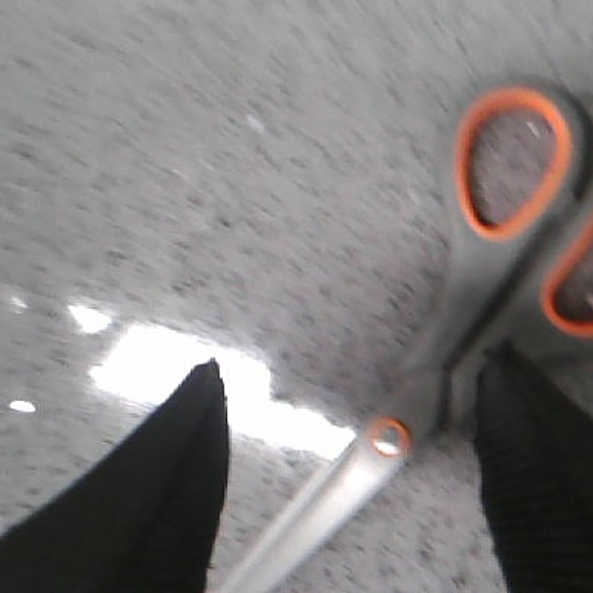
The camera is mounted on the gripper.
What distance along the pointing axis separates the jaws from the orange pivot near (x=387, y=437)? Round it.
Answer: About 7 centimeters, forward only.
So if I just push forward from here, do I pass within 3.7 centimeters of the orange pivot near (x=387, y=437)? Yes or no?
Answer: no
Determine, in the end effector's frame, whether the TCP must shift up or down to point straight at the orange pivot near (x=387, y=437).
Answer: The gripper should go down.
